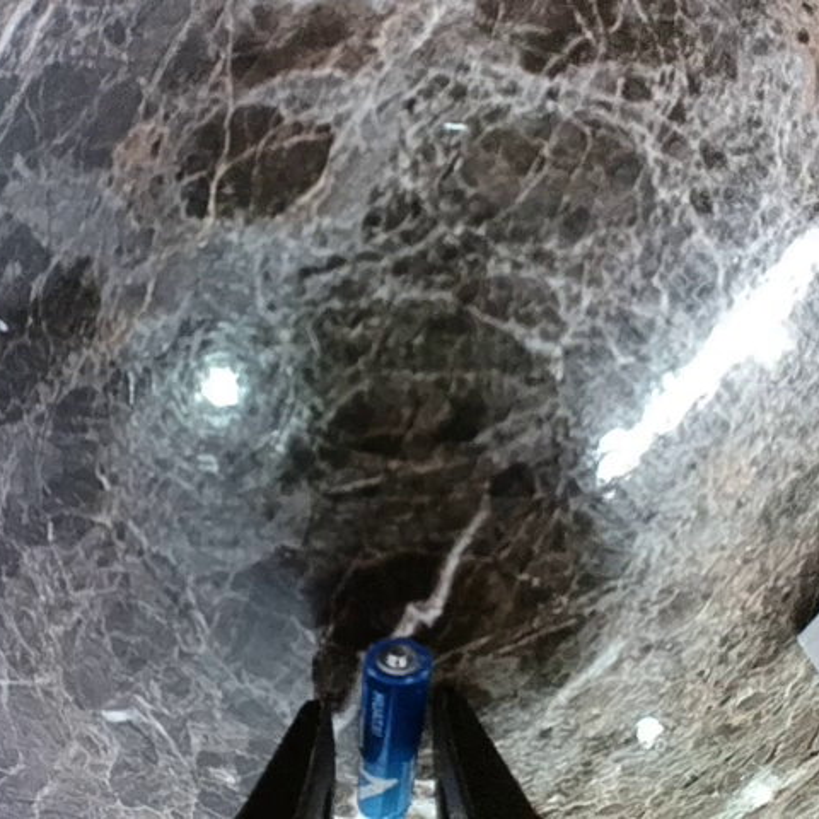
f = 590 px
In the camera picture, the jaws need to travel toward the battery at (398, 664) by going up.
